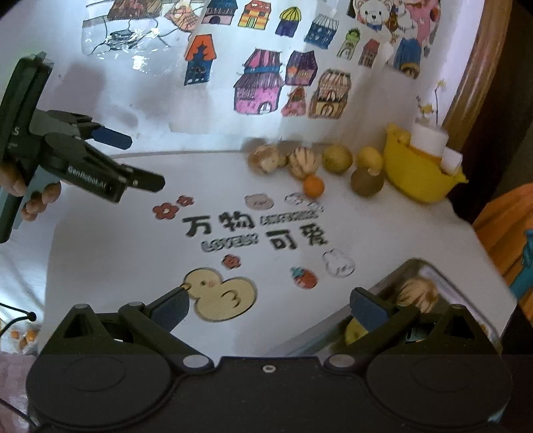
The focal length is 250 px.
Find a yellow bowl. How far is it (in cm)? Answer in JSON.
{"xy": [420, 179], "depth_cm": 41.2}
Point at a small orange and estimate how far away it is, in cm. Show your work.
Location: (313, 185)
Edges: (305, 178), (321, 194)
Span in the image = sqrt((321 - 305)^2 + (194 - 178)^2) = 23 px
True span ≈ 3.4 cm
Distance = focal length * true span / span in the image = 250 * 3.4 / 23 = 37.0 cm
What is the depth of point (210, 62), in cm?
29.0
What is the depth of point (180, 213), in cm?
28.8
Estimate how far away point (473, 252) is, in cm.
38.7
